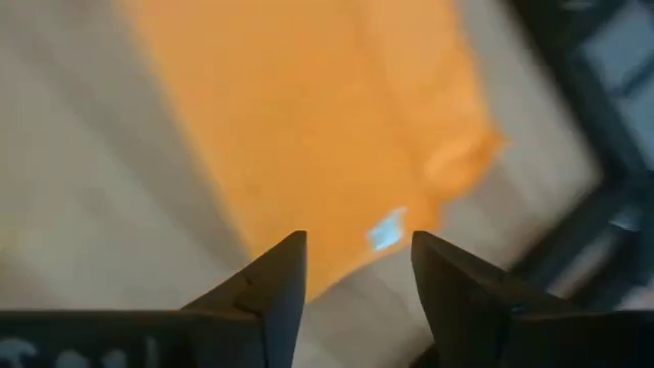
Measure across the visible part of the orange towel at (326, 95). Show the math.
True span ≈ 17.7 cm
Edge pixels: (198, 158), (461, 30)
Apparent span = sqrt((461 - 198)^2 + (158 - 30)^2) = 292 px
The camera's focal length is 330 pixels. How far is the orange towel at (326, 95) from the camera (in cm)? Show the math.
Distance from the camera = focal length * true span / apparent span = 330 * 17.7 / 292 = 20.0 cm
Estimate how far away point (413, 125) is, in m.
0.20
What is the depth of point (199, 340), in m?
0.04
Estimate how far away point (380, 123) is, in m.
0.20
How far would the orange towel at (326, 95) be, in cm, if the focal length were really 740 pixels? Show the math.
Distance from the camera = focal length * true span / apparent span = 740 * 17.7 / 292 = 44.9 cm
